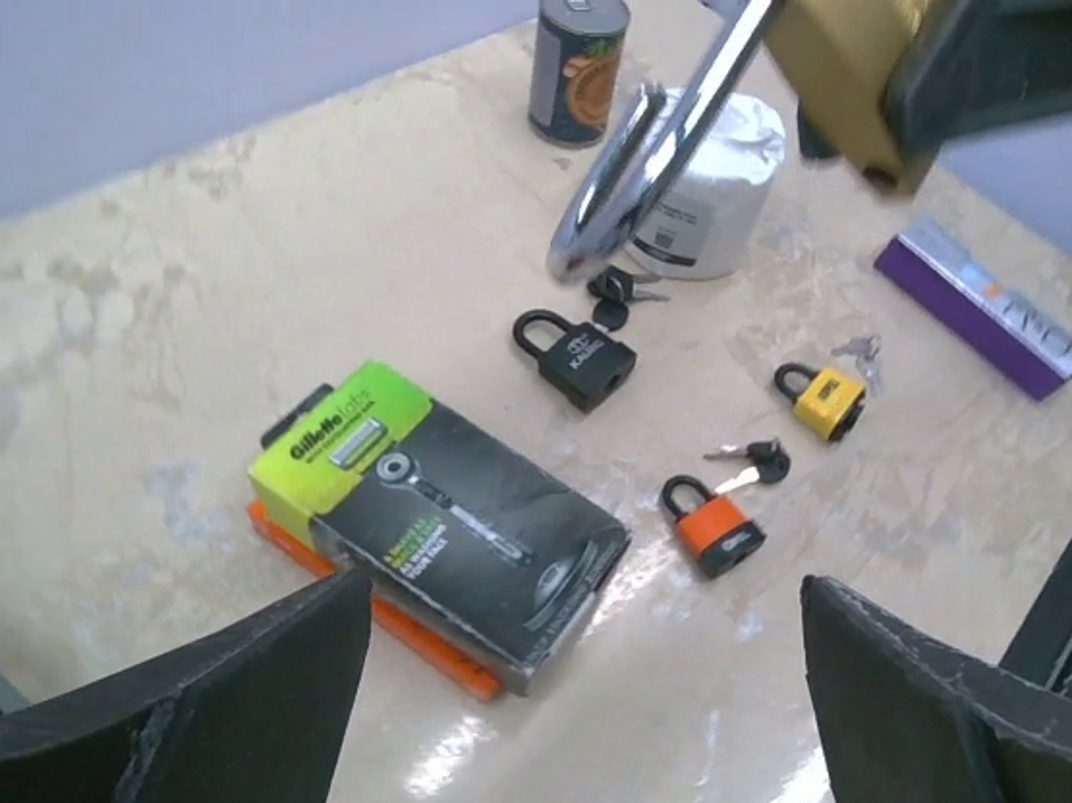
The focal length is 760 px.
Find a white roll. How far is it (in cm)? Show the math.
Position in the image: (696, 236)
Opposite edges: (669, 276), (780, 116)
Apparent span = √((780 − 669)² + (276 − 116)²) = 195 px
Real span ≈ 14.3 cm
Distance = focal length × real span / apparent span = 760 × 14.3 / 195 = 55.7 cm
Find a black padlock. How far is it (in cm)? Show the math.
Position in the image: (588, 365)
Opposite edges: (521, 316), (617, 388)
Apparent span = √((617 − 521)² + (388 − 316)²) = 120 px
Real span ≈ 9.1 cm
Distance = focal length × real span / apparent span = 760 × 9.1 / 120 = 57.6 cm
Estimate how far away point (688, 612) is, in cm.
47.6
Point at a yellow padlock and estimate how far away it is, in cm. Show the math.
Position in the image: (829, 406)
Opposite edges: (778, 367), (857, 420)
Apparent span = √((857 − 778)² + (420 − 367)²) = 95 px
Real span ≈ 7.2 cm
Distance = focal length × real span / apparent span = 760 × 7.2 / 95 = 57.6 cm
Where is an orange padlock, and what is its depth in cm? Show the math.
Position in the image: (717, 535)
Opposite edges: (683, 544), (729, 499)
Apparent span = √((729 − 683)² + (544 − 499)²) = 64 px
Real span ≈ 4.3 cm
Distance = focal length × real span / apparent span = 760 × 4.3 / 64 = 51.1 cm
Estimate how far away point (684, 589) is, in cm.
48.4
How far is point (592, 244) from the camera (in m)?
0.142
